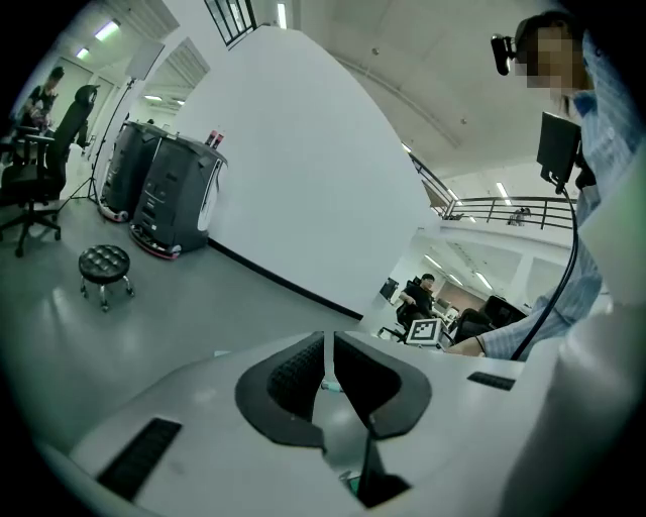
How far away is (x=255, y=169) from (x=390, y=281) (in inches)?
203.87

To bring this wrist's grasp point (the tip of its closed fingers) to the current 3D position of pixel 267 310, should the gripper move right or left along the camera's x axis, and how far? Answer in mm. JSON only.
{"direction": "left", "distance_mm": 528}

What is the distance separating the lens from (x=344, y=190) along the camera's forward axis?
1710mm

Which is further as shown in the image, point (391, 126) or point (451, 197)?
point (451, 197)

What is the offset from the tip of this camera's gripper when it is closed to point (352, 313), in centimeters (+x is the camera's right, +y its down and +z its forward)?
(41.5, 76.5, 207.3)

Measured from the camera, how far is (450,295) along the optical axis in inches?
218.00

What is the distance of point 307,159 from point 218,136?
98.3 centimetres

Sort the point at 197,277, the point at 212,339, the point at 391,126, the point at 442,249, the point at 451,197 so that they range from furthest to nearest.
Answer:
the point at 442,249, the point at 451,197, the point at 391,126, the point at 197,277, the point at 212,339

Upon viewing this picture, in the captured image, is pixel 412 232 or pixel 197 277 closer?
pixel 197 277

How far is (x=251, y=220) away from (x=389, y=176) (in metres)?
1.780

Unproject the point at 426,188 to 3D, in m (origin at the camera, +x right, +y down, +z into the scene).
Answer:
(2.873, -1.986, 3.616)

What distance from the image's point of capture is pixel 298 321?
143.1 cm

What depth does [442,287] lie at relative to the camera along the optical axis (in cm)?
582.1

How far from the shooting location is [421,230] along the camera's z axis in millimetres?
4257

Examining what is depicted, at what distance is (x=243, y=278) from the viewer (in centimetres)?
157.0

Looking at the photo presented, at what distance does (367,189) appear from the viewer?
1.735m

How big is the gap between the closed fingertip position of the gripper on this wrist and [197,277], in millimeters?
1513

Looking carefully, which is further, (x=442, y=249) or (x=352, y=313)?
(x=442, y=249)

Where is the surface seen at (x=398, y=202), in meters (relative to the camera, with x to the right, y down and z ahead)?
(0.966, -0.738, 1.823)

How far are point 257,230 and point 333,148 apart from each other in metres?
1.315

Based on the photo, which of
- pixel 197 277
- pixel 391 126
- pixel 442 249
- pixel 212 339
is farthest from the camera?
pixel 442 249

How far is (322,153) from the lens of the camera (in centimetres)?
155.3

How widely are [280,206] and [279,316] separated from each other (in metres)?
1.196

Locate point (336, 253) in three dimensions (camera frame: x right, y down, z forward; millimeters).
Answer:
(155, -60, 1917)

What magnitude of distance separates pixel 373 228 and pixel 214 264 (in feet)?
6.330

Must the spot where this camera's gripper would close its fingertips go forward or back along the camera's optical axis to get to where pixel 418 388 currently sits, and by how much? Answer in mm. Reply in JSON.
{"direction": "back", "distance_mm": 62}

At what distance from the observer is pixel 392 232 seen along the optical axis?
192.9cm
